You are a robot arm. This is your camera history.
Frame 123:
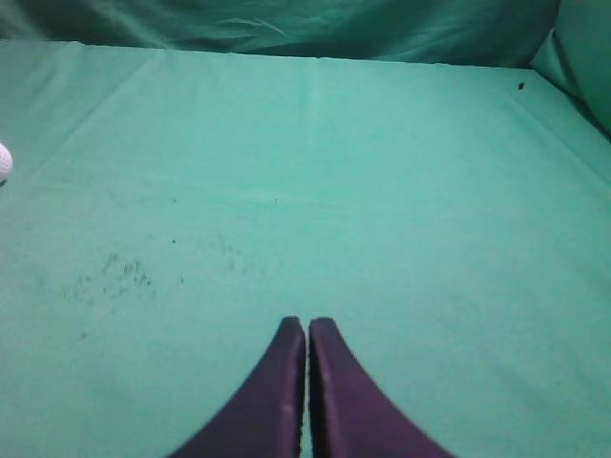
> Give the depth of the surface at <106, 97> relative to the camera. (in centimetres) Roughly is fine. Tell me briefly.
That's 56 centimetres.
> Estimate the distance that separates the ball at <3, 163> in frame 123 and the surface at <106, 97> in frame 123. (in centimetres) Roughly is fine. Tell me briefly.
That's roughly 20 centimetres.
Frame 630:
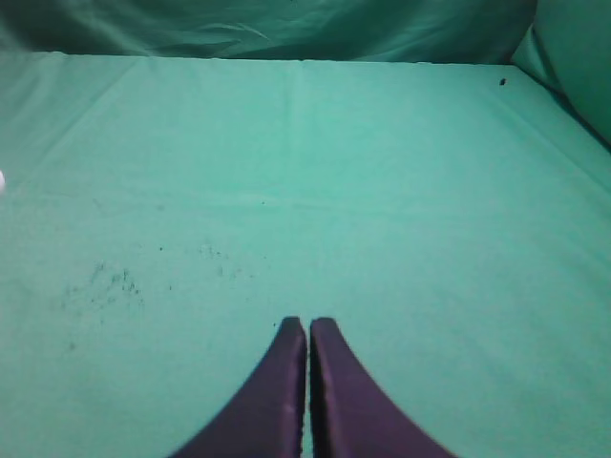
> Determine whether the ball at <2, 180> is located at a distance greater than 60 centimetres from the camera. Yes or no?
No.
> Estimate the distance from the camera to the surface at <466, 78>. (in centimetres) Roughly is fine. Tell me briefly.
Close to 63 centimetres.
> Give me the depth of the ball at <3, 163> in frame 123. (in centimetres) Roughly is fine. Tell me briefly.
39 centimetres from the camera.
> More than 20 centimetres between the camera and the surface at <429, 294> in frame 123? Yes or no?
Yes.
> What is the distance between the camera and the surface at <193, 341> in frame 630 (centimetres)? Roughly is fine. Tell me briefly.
Roughly 29 centimetres from the viewpoint.
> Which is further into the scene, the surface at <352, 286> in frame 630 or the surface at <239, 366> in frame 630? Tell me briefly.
the surface at <352, 286> in frame 630
